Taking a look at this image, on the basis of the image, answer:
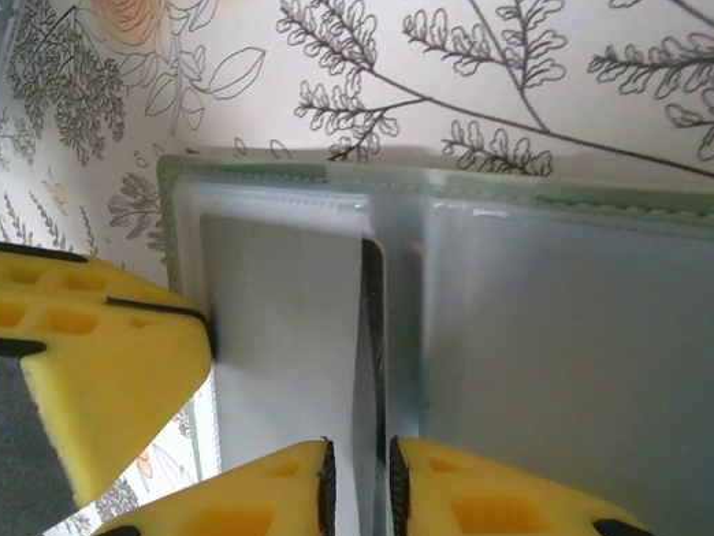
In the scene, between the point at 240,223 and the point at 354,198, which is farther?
the point at 240,223

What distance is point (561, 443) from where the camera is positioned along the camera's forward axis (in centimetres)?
8.5

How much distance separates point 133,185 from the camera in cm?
15.6

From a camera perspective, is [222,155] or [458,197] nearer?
[458,197]

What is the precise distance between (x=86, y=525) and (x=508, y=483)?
284mm

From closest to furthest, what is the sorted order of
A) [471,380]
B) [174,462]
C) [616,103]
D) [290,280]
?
1. [616,103]
2. [471,380]
3. [290,280]
4. [174,462]

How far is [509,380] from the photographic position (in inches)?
3.48

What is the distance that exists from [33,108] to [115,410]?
5.31 inches

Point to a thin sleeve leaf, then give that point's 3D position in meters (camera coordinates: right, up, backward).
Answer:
[374, 342], at (0.003, -0.015, -0.105)

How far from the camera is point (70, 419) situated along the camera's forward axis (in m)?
0.096

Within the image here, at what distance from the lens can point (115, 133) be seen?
0.155 meters

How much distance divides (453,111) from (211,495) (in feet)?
0.221

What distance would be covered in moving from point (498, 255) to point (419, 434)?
4.1 centimetres

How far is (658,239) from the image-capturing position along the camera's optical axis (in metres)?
0.070

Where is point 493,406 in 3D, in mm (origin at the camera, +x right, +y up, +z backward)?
(23, -24, -92)

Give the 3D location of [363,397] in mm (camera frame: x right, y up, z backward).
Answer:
(1, -26, -110)

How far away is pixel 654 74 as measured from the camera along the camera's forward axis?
67 millimetres

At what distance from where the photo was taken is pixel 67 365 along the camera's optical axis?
0.309ft
